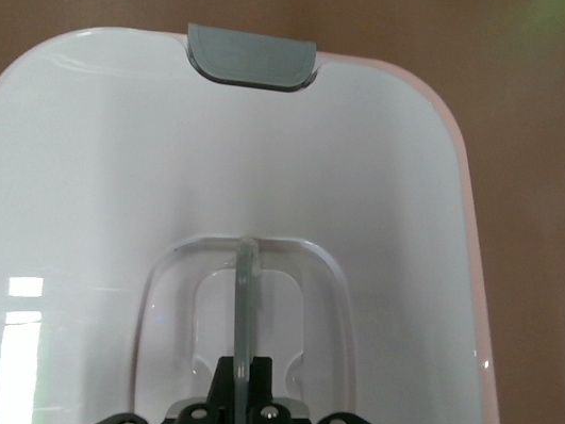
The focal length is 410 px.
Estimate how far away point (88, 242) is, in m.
0.203
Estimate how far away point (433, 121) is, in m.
0.226
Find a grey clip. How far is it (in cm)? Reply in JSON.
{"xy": [229, 56], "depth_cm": 21.6}
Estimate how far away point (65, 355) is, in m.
0.188
